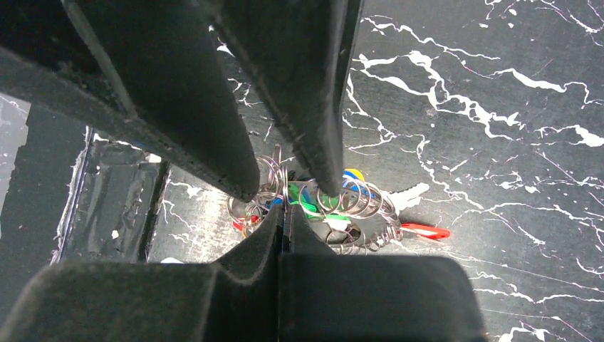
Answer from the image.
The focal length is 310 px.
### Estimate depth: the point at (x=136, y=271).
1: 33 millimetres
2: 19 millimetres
1

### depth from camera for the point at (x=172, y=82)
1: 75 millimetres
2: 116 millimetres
1

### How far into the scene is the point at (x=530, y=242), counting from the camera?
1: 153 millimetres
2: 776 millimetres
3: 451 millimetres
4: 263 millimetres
4

